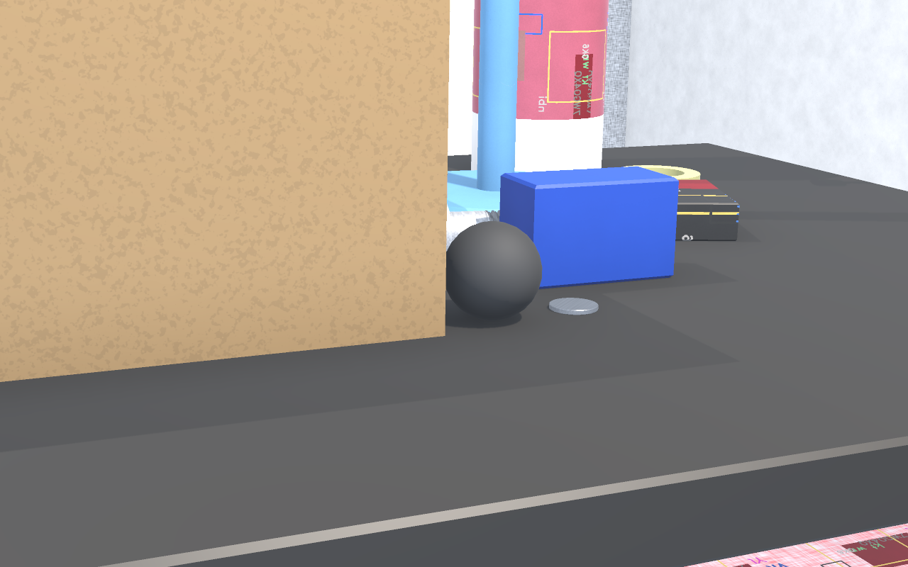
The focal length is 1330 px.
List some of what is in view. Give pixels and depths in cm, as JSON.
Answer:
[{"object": "ball", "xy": [492, 271], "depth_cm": 51.1}, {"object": "block", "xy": [595, 222], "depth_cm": 58.6}]

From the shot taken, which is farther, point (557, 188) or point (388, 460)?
point (557, 188)

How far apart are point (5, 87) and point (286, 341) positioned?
132 millimetres

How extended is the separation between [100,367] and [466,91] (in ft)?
3.02

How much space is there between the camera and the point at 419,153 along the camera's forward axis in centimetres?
48.9

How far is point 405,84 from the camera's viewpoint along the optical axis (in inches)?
18.94

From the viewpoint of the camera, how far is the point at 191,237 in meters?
0.46

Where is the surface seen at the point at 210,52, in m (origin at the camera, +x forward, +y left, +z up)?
(0.451, 0.083, 0.079)

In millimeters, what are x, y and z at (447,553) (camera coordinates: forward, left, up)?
(353, 2, -72)

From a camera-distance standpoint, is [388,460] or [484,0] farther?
[484,0]

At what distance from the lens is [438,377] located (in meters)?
0.46

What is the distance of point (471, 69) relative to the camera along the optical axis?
1.34m

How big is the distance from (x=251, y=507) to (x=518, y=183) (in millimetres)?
269

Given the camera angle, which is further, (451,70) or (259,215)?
(451,70)

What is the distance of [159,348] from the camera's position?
468 mm

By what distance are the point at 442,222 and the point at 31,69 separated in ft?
0.51

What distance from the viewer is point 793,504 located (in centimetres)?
39.8

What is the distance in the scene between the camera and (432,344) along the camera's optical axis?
0.50 metres
